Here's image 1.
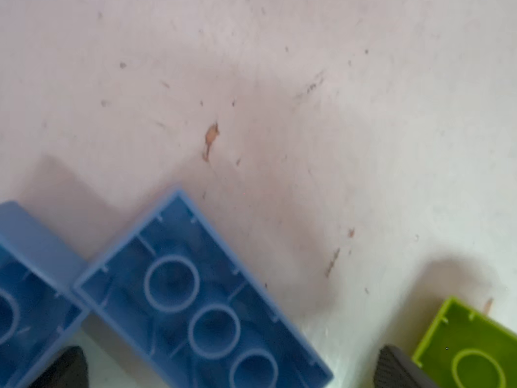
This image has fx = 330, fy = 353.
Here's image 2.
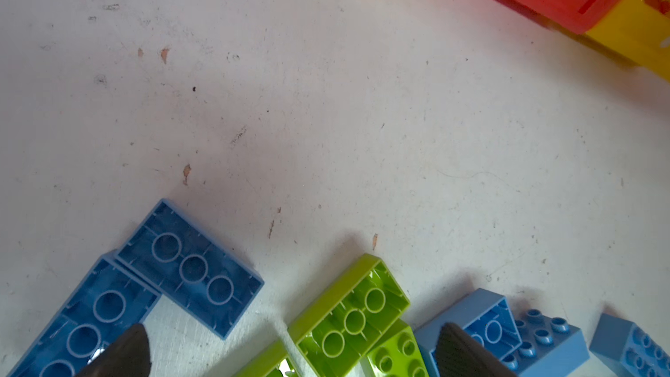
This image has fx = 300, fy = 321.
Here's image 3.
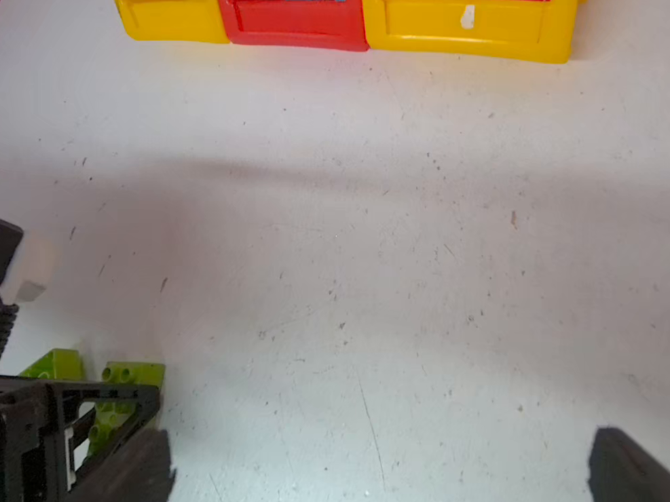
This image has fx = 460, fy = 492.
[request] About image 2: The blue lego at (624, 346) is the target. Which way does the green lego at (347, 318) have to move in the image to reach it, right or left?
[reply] right
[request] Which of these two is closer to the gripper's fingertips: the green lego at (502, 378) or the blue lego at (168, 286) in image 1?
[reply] blue lego
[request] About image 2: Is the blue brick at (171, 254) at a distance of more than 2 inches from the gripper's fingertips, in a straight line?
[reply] Yes
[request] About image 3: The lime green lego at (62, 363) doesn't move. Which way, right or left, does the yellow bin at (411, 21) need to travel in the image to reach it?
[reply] left
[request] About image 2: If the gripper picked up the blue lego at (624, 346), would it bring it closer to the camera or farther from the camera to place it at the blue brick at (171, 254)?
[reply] closer
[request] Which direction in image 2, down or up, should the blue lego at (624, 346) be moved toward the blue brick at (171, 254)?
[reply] up
